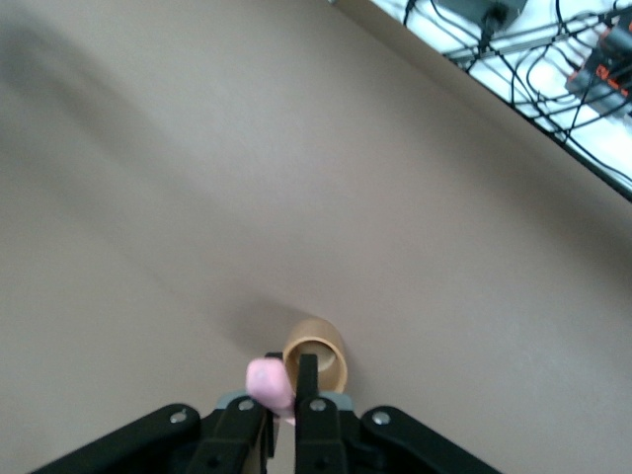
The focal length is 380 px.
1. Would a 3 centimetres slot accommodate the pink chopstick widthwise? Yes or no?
Yes
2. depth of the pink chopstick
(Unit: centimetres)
12.0
